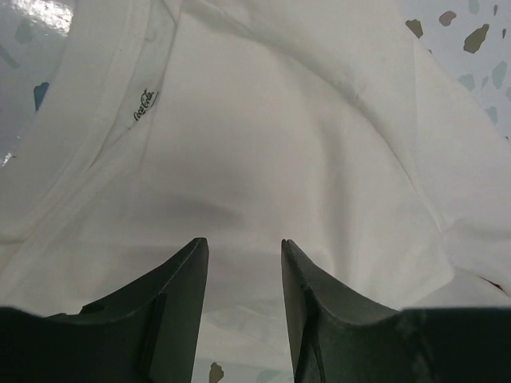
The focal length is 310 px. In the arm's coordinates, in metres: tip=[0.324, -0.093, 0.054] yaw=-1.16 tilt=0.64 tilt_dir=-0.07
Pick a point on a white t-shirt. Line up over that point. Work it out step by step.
White t-shirt: at (304, 123)
Where the gripper would land: (222, 215)
Gap right in the picture ≈ 0.053 m
Gap up in the picture ≈ 0.054 m
Picture right, in the arm's axes = (cos(yaw), sin(yaw)) = (cos(-1.16), sin(-1.16)) = (0.399, -0.917)
Picture up, in the arm's axes = (-sin(yaw), cos(yaw)) = (0.917, 0.399)
Move = gap right · picture right + gap up · picture up = 0.053 · (0.399, -0.917) + 0.054 · (0.917, 0.399) = (0.071, -0.027) m
New position = tip + move = (0.324, -0.093) + (0.071, -0.027) = (0.395, -0.120) m
Length of the move = √(0.071² + (-0.027)²) = 0.076 m
Lined up to begin with (within 0.02 m)? 0.076 ≥ 0.02, so no
